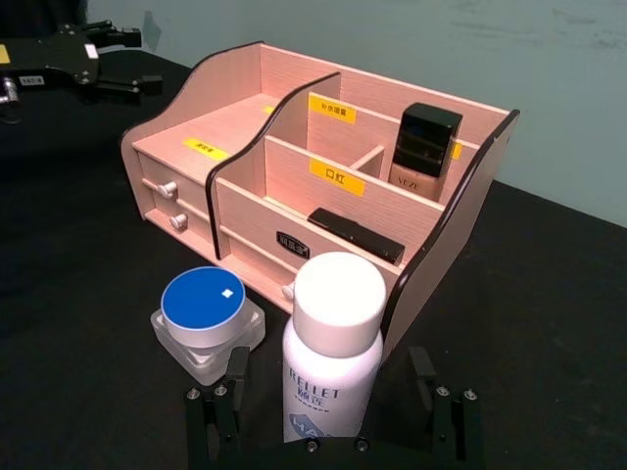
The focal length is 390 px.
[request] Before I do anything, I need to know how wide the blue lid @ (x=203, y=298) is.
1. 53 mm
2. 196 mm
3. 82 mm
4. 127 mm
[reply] 1
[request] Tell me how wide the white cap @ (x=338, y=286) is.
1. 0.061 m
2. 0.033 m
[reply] 2
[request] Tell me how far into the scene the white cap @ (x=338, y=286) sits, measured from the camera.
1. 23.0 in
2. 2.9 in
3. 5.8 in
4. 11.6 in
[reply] 3
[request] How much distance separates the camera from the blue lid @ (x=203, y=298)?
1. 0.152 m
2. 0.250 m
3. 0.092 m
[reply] 2
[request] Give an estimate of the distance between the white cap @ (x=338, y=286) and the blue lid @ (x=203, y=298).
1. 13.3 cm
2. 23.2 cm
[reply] 1
